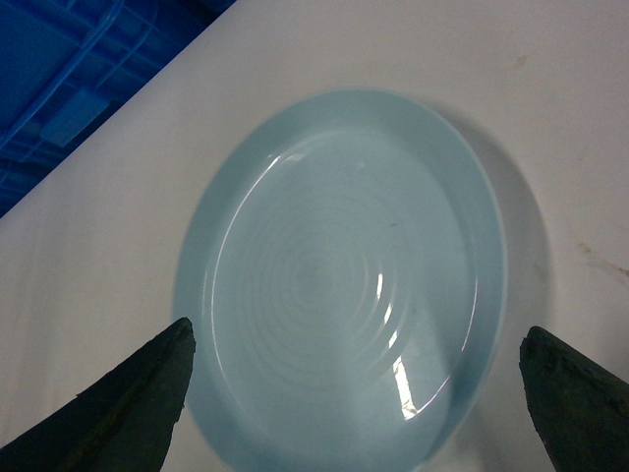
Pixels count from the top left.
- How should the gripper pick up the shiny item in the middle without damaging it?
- Gently, by the rim.
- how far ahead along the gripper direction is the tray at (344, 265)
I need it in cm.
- 8.0 cm
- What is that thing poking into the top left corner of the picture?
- It looks like part of a blue plastic crate or basket.
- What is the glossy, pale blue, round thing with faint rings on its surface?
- A plate.
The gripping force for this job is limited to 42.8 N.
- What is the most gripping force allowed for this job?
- The gripping force is limited to 42.8 N.
